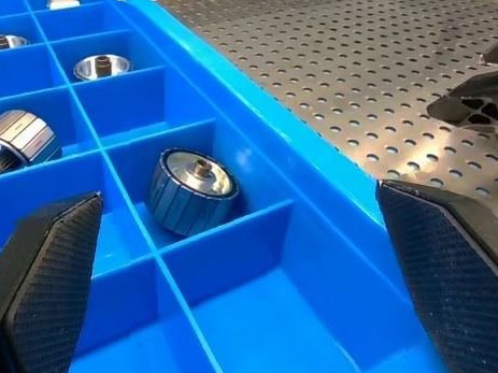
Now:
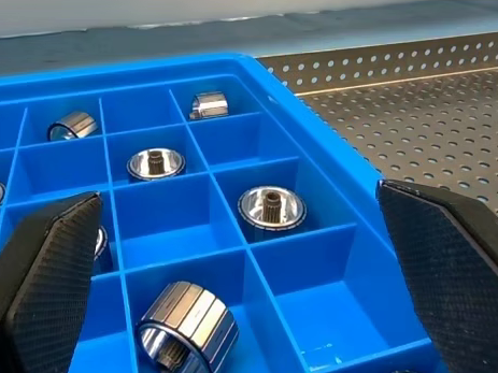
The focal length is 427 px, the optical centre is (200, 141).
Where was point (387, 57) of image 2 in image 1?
out of view
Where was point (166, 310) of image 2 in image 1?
[1, 131]
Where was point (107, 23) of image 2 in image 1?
out of view
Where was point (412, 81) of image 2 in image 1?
out of view
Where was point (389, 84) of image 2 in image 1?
out of view
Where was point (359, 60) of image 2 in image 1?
out of view
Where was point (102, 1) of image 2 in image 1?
out of view
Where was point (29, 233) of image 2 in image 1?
on the gripper
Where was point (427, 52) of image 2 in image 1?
out of view
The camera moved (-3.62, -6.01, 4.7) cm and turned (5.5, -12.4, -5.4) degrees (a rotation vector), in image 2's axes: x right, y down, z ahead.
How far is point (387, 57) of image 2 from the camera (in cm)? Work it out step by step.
Match in image 1: out of view, so can't triangulate
Estimated depth ~ 49.6 cm
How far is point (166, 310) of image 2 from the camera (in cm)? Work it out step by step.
Match in image 1: (1, 131)
Lens distortion: small
Without the rotation = (1, 131) rotated by (-5.5, 12.4, 5.4) degrees = (104, 158)
Shift in y = 158 - 310 = -152 px
Pixels from centre = 158 - 141 = 17 px
Depth = (focal length * move down - pixels from centre * move ahead) / shift = (427 * (-6.01) - 17 * 4.7) / (-152) = (-2566.27 - 79.9) / (-152) = -2646.17 / (-152) = 17.4 cm
